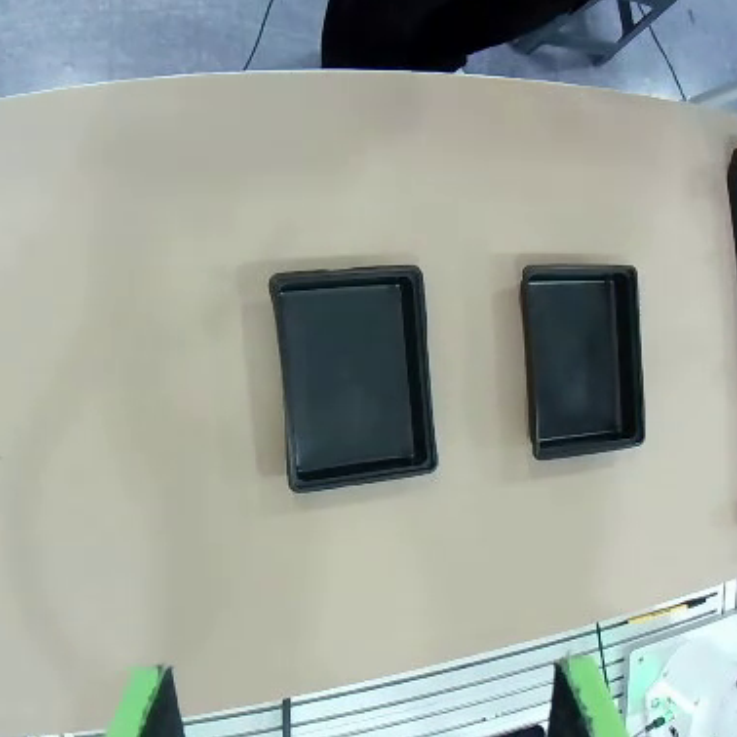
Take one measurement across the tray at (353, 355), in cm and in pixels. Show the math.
Real span ≈ 19.1 cm
Opposite edges: (345, 269), (364, 483)
Span in the image = √((364 − 345)² + (483 − 269)²) = 215 px
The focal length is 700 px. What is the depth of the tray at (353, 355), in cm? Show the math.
Depth = focal length × real span ÷ span in the image = 700 × 19.1 ÷ 215 = 62.2 cm
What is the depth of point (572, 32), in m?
1.550
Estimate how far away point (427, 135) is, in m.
0.623
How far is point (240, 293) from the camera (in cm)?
60.0
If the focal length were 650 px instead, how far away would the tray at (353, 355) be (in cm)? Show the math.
Depth = focal length × real span ÷ span in the image = 650 × 19.1 ÷ 215 = 57.7 cm
